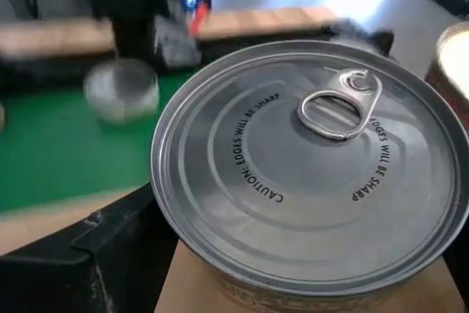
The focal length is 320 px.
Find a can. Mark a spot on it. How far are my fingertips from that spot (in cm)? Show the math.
Where the fingertips would meet: pixel (312, 189), depth ≈ 10.9 cm
Can: pixel (313, 169), depth ≈ 8.2 cm
Forward = object depth − fingertip depth = 8.2 − 10.9 = -2.7 cm
Right of the fingertips ≈ -0.2 cm
Down from the fingertips ≈ -1.0 cm
Distance = √(forward² + right² + down²) = √((-2.7)² + (-0.2)² + (-1.0)²) = 2.9 cm
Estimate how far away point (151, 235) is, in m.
0.080
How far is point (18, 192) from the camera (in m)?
0.322
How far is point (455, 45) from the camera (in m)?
0.148
